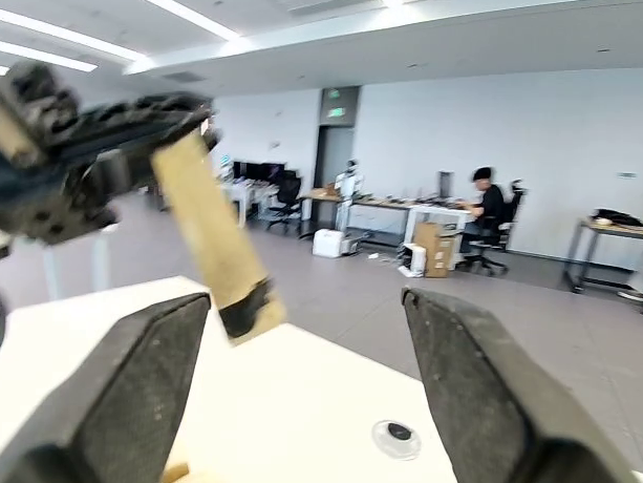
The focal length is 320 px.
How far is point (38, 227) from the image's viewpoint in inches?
6.23

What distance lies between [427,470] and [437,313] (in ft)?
1.020

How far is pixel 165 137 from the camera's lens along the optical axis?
0.157m

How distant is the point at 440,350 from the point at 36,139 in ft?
0.617

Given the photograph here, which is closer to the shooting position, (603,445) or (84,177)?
(603,445)

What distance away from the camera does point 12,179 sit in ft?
0.476

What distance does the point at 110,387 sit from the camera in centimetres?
5.5

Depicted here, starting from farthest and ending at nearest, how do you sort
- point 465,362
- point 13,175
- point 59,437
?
point 13,175
point 465,362
point 59,437

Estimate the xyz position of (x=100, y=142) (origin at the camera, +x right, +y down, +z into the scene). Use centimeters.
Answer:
(-10.3, -4.6, 15.1)

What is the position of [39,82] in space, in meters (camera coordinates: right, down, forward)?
(-0.148, -0.083, 0.169)

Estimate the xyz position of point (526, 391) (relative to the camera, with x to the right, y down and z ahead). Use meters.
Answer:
(0.036, 0.027, 0.055)

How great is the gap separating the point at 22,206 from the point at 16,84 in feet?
0.217

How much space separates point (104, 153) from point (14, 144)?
1.45 inches

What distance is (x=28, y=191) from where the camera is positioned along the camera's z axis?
0.150 meters

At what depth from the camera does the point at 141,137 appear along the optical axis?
0.505ft

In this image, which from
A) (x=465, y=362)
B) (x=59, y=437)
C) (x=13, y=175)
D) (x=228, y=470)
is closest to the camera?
(x=59, y=437)

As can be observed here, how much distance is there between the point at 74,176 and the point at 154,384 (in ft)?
0.444

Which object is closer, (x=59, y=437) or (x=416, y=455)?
(x=59, y=437)

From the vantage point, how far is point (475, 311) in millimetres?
76

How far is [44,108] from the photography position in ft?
0.525

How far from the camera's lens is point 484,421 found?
61 mm

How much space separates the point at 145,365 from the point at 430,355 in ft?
0.220

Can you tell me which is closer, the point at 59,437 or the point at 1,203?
the point at 59,437
